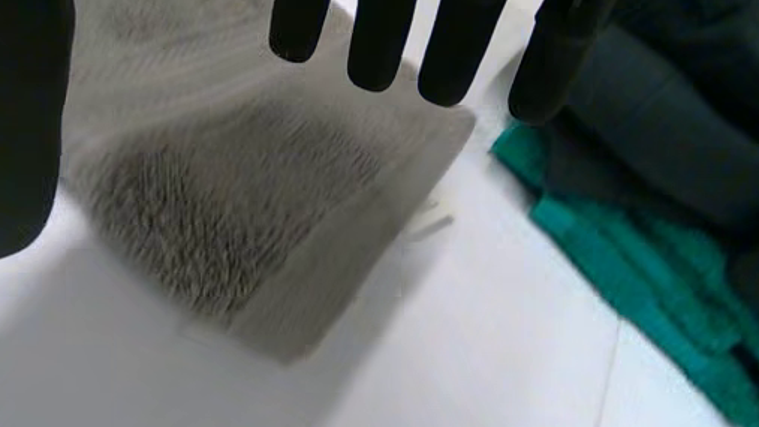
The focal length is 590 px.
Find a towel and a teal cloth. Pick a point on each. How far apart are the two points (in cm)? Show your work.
Towel: pixel (250, 180), depth ≈ 19.8 cm
Teal cloth: pixel (656, 268), depth ≈ 26.4 cm
Difference across the image ≈ 18.0 cm
Depth difference = 26.4 - 19.8 = 6.6 cm
Distance = sqrt(difference across the image^2 + depth difference^2) = sqrt(18.0^2 + 6.6^2) = 19.2 cm
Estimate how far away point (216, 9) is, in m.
0.242
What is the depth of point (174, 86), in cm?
20.7
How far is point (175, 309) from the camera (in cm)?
16.7
